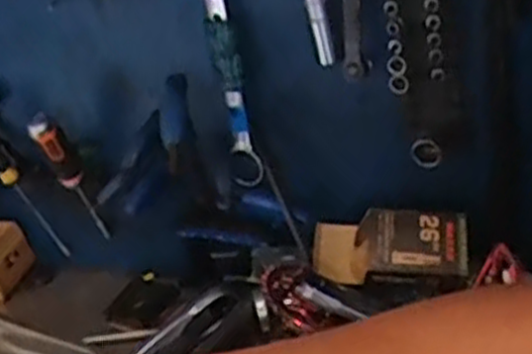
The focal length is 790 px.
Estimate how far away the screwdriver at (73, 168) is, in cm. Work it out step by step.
Opposite edges: (35, 115), (110, 236)
Real span parallel to the image plane ≈ 18.6 cm
Span in the image = √((110 - 35)² + (236 - 115)²) = 142 px
Distance = focal length × real span / span in the image = 790 × 18.6 / 142 = 103.5 cm
